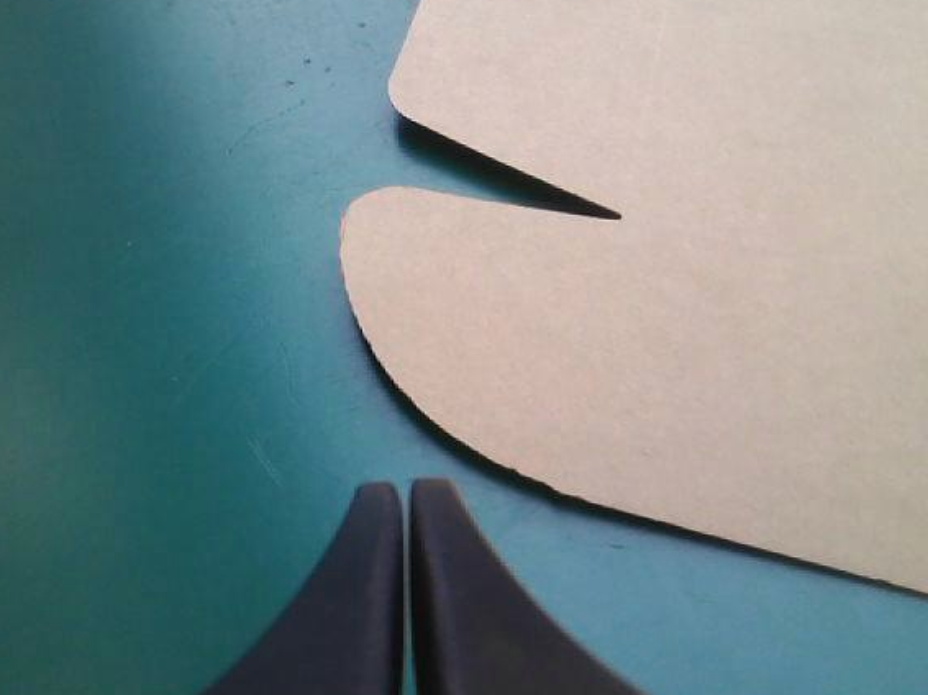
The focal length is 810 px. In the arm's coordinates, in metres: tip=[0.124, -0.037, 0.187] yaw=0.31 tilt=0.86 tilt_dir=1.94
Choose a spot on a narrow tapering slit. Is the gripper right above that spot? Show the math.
Narrow tapering slit: pixel (535, 187)
Spot straight below the gripper: (437, 650)
Offset right in the picture ≈ 0.043 m
Offset up in the picture ≈ 0.158 m
Picture right, in the arm's axes = (cos(yaw), sin(yaw)) = (cos(0.31), sin(0.31)) = (0.952, 0.305)
Picture up, in the arm's axes = (-sin(yaw), cos(yaw)) = (-0.305, 0.952)
Move = offset right · picture right + offset up · picture up = 0.043 · (0.952, 0.305) + 0.158 · (-0.305, 0.952) = (-0.007, 0.164) m
Target = tip + move = (0.124, -0.037) + (-0.007, 0.164) = (0.117, 0.127) m
Distance to move = √((-0.007)² + 0.164²) = 0.164 m
Lined up (within 0.02 m)? 0.164 ≥ 0.02, so no
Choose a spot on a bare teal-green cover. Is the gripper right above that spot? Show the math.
Bare teal-green cover: pixel (77, 387)
Spot straight below the gripper: (437, 650)
Offset right in the picture ≈ -0.121 m
Offset up in the picture ≈ 0.089 m
Picture right, in the arm's axes = (cos(yaw), sin(yaw)) = (cos(0.31), sin(0.31)) = (0.952, 0.305)
Picture up, in the arm's axes = (-sin(yaw), cos(yaw)) = (-0.305, 0.952)
Move = offset right · picture right + offset up · picture up = -0.121 · (0.952, 0.305) + 0.089 · (-0.305, 0.952) = (-0.142, 0.048) m
Target = tip + move = (0.124, -0.037) + (-0.142, 0.048) = (-0.018, 0.011) m
Distance to move = √((-0.142)² + 0.048²) = 0.150 m
Lined up (within 0.02 m)? 0.150 ≥ 0.02, so no
